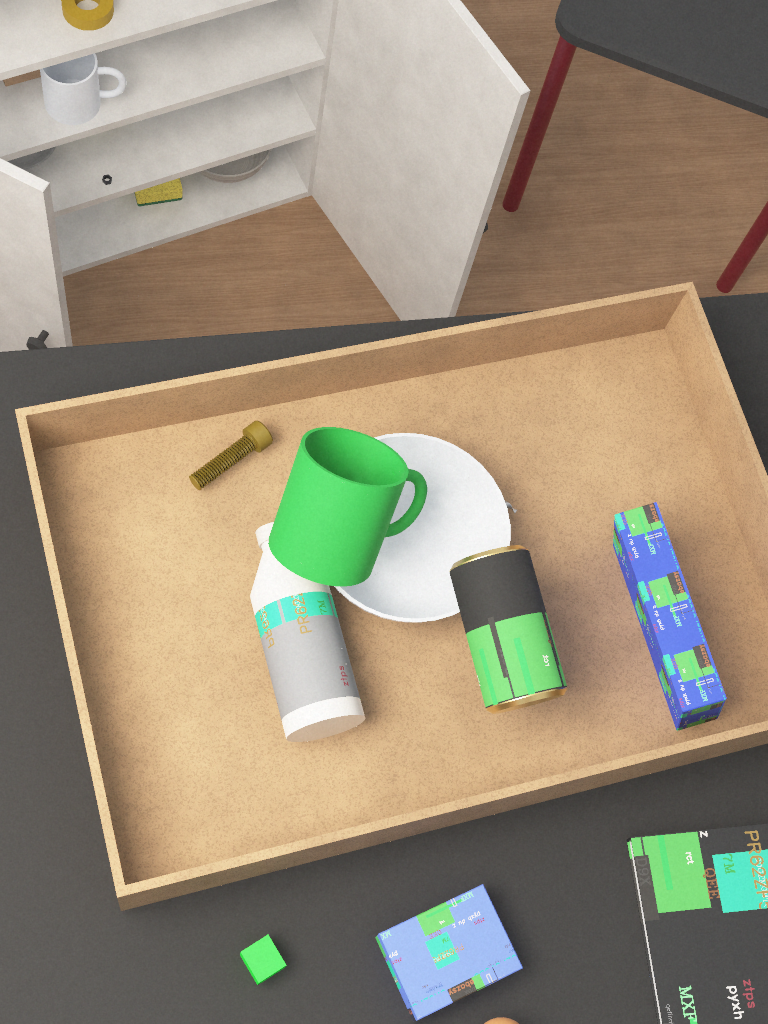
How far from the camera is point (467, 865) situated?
1.227m

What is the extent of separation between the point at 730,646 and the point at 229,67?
1.240 metres

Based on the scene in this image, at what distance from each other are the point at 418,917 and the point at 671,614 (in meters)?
0.311

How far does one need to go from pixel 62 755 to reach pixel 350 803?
232mm

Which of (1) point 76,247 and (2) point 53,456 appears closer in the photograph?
(2) point 53,456

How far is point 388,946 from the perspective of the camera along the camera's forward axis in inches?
46.06

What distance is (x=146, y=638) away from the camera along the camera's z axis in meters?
1.261

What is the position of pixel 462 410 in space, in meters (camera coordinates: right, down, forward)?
(0.070, -0.091, 1.374)

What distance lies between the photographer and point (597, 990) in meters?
1.203

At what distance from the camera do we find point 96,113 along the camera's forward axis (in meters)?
2.111

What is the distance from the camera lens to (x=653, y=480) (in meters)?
1.371

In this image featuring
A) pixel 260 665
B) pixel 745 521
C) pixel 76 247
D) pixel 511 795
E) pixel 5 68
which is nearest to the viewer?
pixel 511 795

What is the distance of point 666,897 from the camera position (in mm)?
1224

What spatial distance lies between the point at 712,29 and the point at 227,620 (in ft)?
4.317

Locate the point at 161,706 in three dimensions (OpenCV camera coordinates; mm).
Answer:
(-180, 157, 1242)

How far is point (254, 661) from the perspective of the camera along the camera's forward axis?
49.80 inches

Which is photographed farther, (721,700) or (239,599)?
(239,599)
